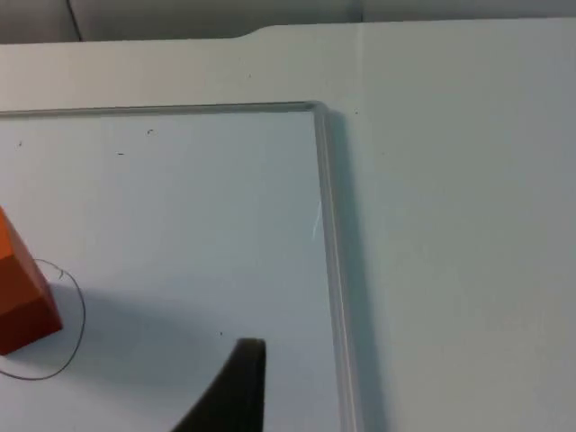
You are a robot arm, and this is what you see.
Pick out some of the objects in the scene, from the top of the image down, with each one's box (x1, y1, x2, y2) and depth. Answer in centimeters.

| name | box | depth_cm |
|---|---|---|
| whiteboard | [0, 104, 355, 432] | 49.1 |
| orange box | [0, 207, 62, 356] | 39.5 |

